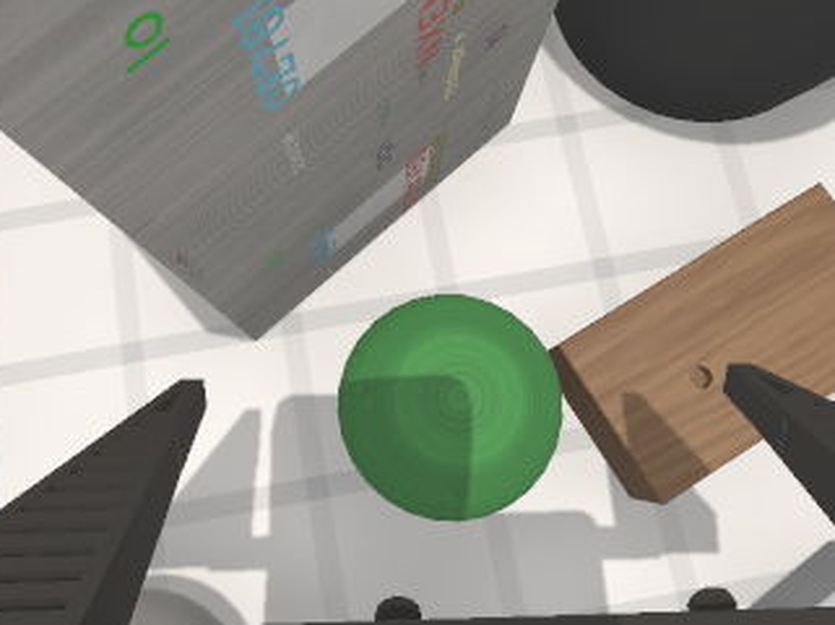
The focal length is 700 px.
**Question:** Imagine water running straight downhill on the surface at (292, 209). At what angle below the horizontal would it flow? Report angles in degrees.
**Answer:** 90

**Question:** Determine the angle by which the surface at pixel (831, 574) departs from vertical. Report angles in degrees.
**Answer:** 1

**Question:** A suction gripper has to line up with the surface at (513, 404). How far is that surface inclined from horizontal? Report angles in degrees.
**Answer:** 26

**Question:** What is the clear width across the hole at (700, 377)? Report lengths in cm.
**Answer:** 0.7

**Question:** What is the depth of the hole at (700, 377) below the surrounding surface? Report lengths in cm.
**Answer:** 0.4

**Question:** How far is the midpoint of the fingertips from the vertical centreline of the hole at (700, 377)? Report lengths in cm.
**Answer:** 8.1

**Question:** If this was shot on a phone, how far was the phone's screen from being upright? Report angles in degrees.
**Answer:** 79

